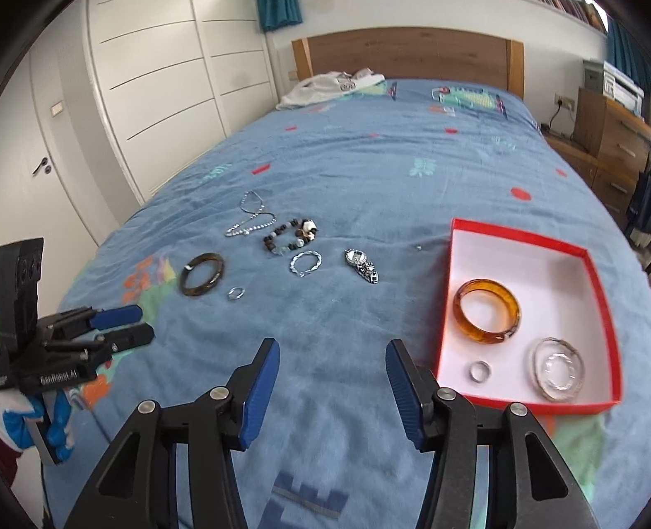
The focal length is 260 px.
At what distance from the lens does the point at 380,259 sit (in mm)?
290

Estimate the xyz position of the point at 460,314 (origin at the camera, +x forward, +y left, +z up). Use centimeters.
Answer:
(21.6, -12.8, -4.6)

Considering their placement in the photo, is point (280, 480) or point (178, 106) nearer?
point (280, 480)

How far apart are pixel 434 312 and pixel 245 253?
0.256 meters

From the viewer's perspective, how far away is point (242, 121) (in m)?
1.517

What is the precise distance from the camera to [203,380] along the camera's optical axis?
22.6 cm

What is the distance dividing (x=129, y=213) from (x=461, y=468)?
1.535 m

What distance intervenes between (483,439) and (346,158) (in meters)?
0.543

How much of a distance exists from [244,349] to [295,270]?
11.2 centimetres

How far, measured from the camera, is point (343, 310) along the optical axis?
252 millimetres

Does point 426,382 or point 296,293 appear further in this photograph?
point 296,293

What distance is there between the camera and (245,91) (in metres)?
1.446

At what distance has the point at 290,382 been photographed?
211mm

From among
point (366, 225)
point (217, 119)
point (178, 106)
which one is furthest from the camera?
point (217, 119)

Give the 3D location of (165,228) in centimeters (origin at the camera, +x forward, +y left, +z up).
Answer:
(47.1, 34.8, 8.1)

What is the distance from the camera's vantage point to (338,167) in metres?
0.486

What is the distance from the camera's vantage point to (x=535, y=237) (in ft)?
0.760

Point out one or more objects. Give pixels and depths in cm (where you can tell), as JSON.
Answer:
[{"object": "twisted silver bracelet", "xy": [305, 262]}, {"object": "red box", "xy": [530, 404]}, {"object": "watch", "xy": [362, 264], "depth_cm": 28.9}, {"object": "wooden headboard", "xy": [410, 50]}, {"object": "dark brown bangle", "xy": [201, 273]}, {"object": "amber bangle", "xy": [486, 310]}]
